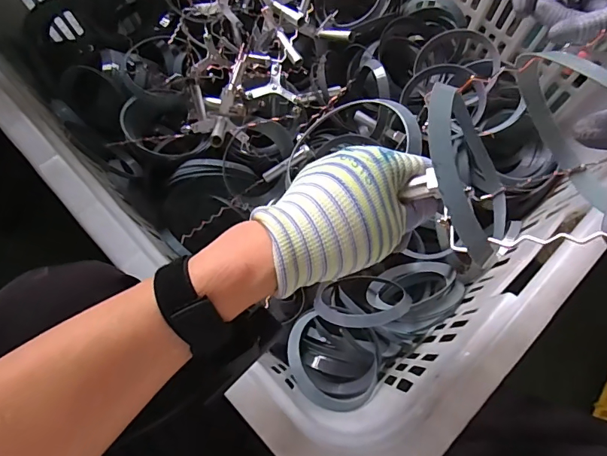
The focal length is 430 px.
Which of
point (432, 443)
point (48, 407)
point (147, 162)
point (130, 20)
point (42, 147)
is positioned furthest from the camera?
point (130, 20)

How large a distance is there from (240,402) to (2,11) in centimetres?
65.2

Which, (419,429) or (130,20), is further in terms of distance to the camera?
(130,20)

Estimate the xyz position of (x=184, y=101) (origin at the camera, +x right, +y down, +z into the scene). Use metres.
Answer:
(-0.164, -0.176, 0.595)

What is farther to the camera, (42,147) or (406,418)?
(42,147)

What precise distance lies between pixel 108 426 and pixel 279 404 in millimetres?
132

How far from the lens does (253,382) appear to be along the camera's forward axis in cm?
34.7

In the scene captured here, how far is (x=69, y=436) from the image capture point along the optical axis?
238mm

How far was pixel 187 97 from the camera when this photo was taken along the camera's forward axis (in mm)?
591

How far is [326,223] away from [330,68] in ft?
1.548

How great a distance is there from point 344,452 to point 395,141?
39.6cm

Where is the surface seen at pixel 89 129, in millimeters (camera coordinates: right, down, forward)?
(-311, -145, 634)

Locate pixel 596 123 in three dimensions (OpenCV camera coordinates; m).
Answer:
(0.140, -0.050, 0.200)

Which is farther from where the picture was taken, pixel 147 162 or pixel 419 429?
pixel 147 162

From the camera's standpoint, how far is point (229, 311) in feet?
0.844

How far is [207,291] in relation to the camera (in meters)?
0.244

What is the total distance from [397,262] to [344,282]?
8.8cm

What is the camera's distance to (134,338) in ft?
0.794

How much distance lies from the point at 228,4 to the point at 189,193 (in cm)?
28.4

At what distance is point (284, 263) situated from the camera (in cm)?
24.5

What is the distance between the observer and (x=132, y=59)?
0.604 m

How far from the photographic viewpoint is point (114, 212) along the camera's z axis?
39.4 cm

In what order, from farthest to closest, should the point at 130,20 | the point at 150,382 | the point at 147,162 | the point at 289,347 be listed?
the point at 130,20, the point at 147,162, the point at 289,347, the point at 150,382
